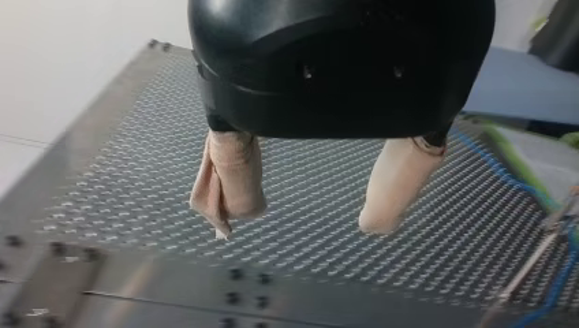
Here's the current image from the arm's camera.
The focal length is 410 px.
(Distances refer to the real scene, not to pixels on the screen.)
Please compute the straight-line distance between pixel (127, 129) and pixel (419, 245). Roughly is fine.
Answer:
45 centimeters
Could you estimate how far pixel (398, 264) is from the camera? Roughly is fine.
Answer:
51 centimeters
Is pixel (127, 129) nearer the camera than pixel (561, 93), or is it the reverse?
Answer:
pixel (127, 129)
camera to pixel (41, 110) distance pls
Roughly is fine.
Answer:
149 centimeters
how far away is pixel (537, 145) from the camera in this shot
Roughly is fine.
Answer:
102 centimeters
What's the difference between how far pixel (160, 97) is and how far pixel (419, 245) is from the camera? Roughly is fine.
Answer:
17 centimeters
